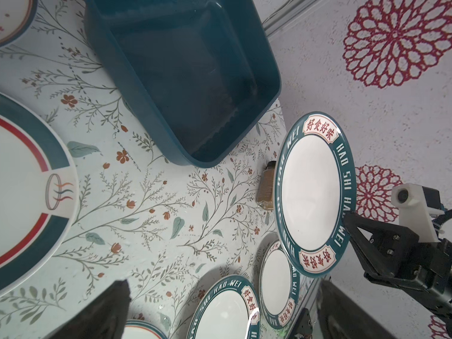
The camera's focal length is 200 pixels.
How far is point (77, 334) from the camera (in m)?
0.06
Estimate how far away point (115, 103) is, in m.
0.27
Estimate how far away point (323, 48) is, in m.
0.56
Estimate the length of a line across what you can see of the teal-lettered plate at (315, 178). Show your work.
Actual span ≈ 17.5 cm
Edges: (314, 112), (314, 276)
Apparent span = 276 − 112 = 164 px
